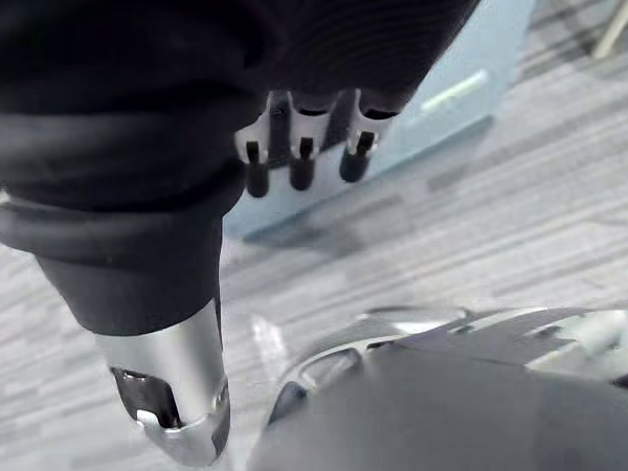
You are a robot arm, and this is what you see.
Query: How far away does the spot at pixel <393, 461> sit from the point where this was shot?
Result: 151mm
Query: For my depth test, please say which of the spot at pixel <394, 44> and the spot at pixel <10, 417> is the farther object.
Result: the spot at pixel <10, 417>
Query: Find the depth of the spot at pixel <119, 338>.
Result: 59mm
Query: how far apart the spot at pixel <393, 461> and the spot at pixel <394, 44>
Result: 171mm
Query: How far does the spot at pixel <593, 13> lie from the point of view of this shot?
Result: 574mm
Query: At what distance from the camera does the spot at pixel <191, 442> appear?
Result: 68mm
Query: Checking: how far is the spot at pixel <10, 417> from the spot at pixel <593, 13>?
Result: 1670mm
